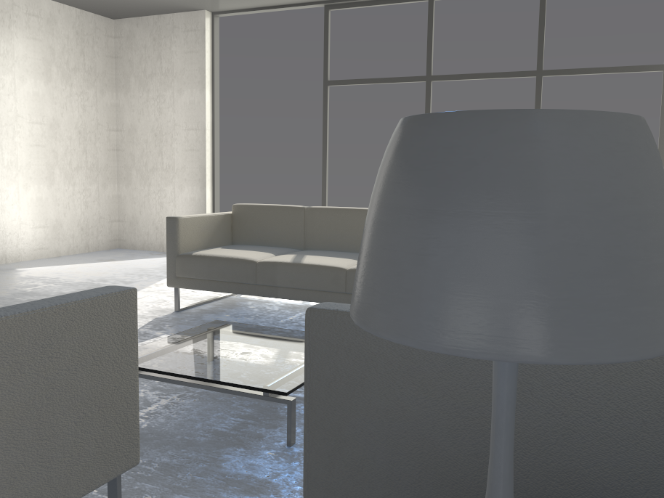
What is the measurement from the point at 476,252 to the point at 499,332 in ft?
0.23

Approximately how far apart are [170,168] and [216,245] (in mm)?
2816

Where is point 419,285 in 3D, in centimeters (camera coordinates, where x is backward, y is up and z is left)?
(-58, -3, -8)

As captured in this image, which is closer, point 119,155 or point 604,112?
point 604,112

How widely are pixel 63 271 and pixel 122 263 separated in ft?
2.08

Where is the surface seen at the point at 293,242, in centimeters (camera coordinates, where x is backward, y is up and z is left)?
(-430, 4, 26)

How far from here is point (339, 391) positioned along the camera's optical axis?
1.33m

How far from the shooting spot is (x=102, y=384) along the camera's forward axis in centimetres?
144

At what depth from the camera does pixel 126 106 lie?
7022 mm

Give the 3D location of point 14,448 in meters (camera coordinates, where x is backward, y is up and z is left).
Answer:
(-1.25, -0.38, 0.61)

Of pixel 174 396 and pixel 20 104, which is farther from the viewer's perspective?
pixel 20 104

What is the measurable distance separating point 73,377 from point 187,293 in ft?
10.9

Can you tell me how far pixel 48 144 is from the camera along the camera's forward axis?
632 cm

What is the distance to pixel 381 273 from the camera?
2.04ft

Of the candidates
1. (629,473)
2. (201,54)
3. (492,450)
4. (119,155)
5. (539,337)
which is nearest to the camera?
(539,337)

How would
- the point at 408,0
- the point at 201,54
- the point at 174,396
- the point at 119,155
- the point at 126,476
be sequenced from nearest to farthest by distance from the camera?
1. the point at 126,476
2. the point at 174,396
3. the point at 408,0
4. the point at 201,54
5. the point at 119,155

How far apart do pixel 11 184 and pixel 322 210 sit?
3.42 metres

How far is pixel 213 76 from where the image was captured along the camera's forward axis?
666cm

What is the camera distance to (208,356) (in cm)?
240

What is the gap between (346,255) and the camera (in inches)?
155

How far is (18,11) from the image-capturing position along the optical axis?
19.4ft

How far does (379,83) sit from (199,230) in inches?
104

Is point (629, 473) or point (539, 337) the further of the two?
point (629, 473)
